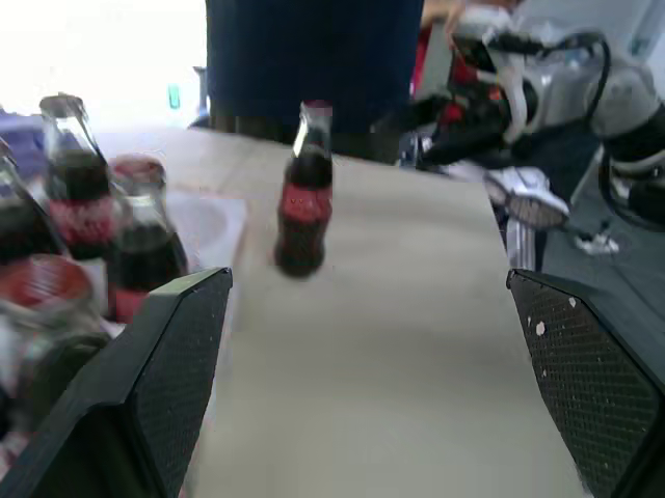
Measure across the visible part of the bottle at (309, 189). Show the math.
Physical span ≈ 4.5 cm
Endpoints: (284, 185), (331, 193)
Span in the image = √((331 − 284)² + (193 − 185)²) = 48 px
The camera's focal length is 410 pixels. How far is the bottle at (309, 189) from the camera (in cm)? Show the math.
Depth = focal length × physical span / span in the image = 410 × 4.5 / 48 = 38.4 cm
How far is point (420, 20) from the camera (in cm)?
73.2
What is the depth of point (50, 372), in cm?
15.6
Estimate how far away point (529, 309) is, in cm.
9.2
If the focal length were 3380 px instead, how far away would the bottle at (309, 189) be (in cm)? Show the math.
Depth = focal length × physical span / span in the image = 3380 × 4.5 / 48 = 316.9 cm
